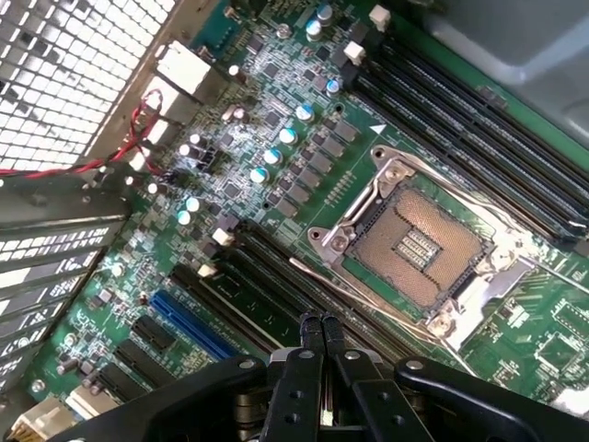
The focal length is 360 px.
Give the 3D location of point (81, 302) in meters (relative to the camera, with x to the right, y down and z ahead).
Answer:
(-0.135, 0.049, 0.228)

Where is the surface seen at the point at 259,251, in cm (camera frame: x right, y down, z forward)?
(-1.9, 1.5, 20.5)

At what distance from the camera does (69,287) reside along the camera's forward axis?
216 mm

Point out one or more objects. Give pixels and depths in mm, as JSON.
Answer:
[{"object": "open processor socket", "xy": [419, 250], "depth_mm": 194}, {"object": "ram", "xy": [235, 293], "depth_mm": 191}]

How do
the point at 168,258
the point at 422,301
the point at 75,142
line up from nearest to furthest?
the point at 75,142 < the point at 422,301 < the point at 168,258

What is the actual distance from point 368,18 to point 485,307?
0.531 ft

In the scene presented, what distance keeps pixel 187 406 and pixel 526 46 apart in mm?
184

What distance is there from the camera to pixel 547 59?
14.9 centimetres

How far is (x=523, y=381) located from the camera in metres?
0.192

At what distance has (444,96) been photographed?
182 mm

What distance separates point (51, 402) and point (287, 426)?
23.3 cm

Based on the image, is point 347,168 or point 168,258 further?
point 168,258

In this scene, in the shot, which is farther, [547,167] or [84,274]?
[84,274]

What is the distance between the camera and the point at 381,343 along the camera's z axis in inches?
7.82

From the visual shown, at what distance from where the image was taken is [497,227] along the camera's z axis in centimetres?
18.7

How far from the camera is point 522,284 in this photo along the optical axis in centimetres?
18.9

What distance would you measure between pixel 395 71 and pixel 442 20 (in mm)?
31

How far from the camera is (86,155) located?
0.181 meters
